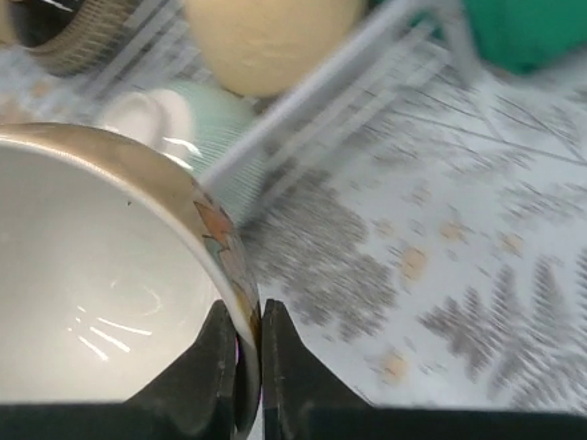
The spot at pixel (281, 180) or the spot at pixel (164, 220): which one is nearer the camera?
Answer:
The spot at pixel (164, 220)
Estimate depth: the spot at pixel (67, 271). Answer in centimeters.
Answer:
16.1 cm
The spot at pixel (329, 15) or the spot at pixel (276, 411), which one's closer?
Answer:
The spot at pixel (276, 411)
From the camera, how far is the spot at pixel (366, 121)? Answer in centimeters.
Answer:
33.5 cm
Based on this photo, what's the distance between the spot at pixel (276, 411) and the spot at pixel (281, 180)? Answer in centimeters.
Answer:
28.5 cm
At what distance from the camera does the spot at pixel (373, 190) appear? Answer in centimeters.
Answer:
32.0 cm
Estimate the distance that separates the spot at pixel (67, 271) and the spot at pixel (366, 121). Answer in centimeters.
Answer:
22.4 cm
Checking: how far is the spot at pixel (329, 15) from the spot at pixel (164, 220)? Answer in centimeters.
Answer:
21.2 cm
